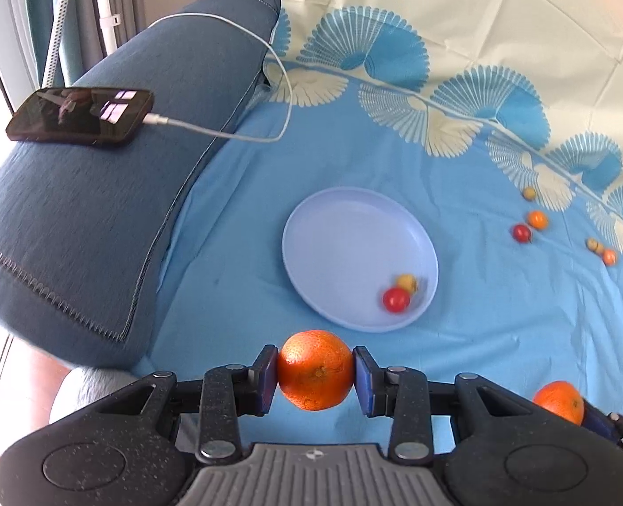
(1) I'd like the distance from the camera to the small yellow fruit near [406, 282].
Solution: roughly 14.7 inches
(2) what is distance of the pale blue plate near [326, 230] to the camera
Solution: roughly 16.0 inches
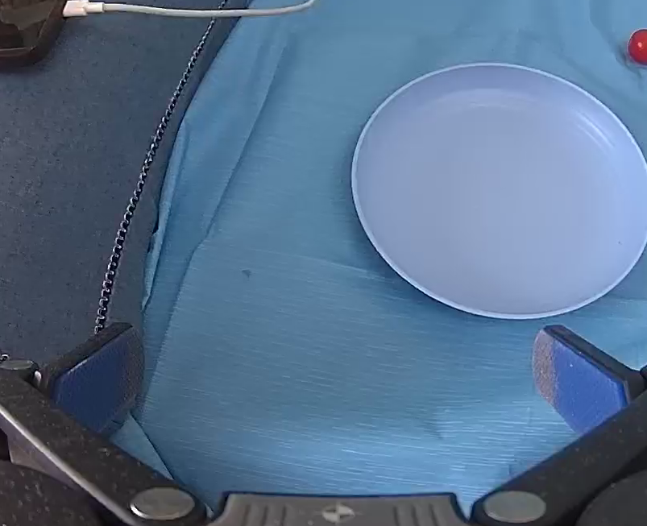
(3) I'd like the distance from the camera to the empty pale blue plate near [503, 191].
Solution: roughly 14.7 inches
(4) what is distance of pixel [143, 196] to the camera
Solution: roughly 14.6 inches
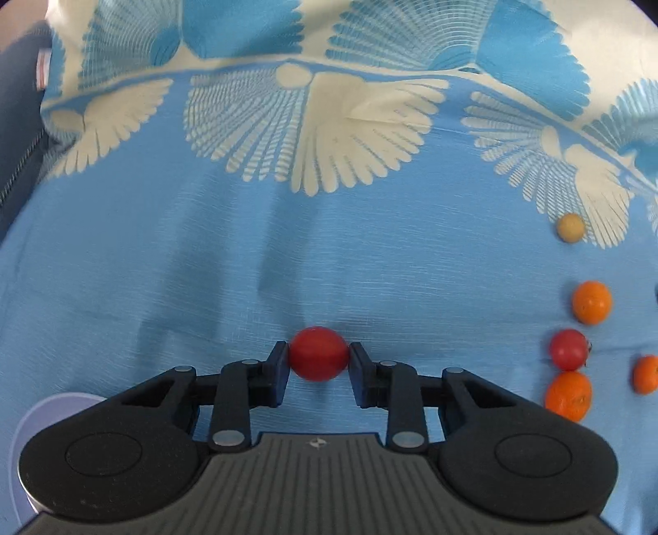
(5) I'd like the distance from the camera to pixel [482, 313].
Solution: roughly 6.9 inches
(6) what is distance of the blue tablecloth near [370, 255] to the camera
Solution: roughly 7.5 inches
